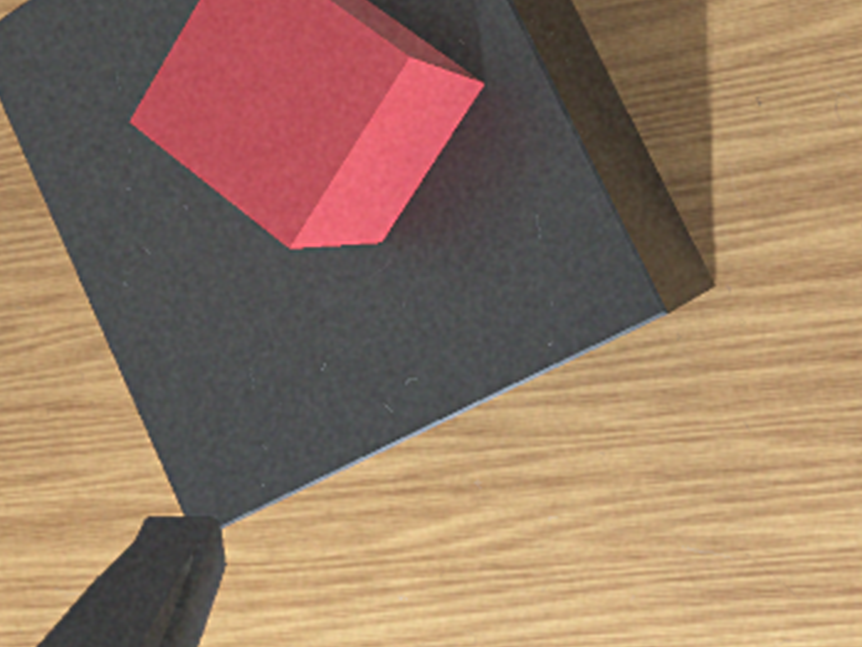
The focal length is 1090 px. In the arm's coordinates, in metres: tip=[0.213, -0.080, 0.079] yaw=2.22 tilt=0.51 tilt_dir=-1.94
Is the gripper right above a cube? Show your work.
Cube: at (302, 102)
Where the gripper would land: (738, 358)
Offset right in the picture ≈ -0.065 m
Offset up in the picture ≈ 0.058 m
Picture right, in the arm's axes = (cos(yaw), sin(yaw)) = (cos(2.22), sin(2.22)) = (-0.605, 0.797)
Picture up, in the arm's axes = (-sin(yaw), cos(yaw)) = (-0.797, -0.605)
Move = offset right × picture right + offset up × picture up = -0.065 × (-0.605, 0.797) + 0.058 × (-0.797, -0.605) = (-0.007, -0.087) m
Target = tip + move = (0.213, -0.080) + (-0.007, -0.087) = (0.206, -0.167) m
Distance to move = √((-0.007)² + (-0.087)²) = 0.087 m
Lined up (within 0.02 m)? 0.087 ≥ 0.02, so no
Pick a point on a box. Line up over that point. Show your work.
Box: at (472, 243)
Where the gripper would land: (738, 358)
Offset right in the picture ≈ -0.047 m
Offset up in the picture ≈ 0.033 m
Picture right, in the arm's axes = (cos(yaw), sin(yaw)) = (cos(2.22), sin(2.22)) = (-0.605, 0.797)
Picture up, in the arm's axes = (-sin(yaw), cos(yaw)) = (-0.797, -0.605)
Move = offset right × picture right + offset up × picture up = -0.047 × (-0.605, 0.797) + 0.033 × (-0.797, -0.605) = (0.002, -0.057) m
Target = tip + move = (0.213, -0.080) + (0.002, -0.057) = (0.215, -0.137) m
Distance to move = √(0.002² + (-0.057)²) = 0.057 m
Lined up before the move (within 0.02 m)? 0.057 ≥ 0.02, so no
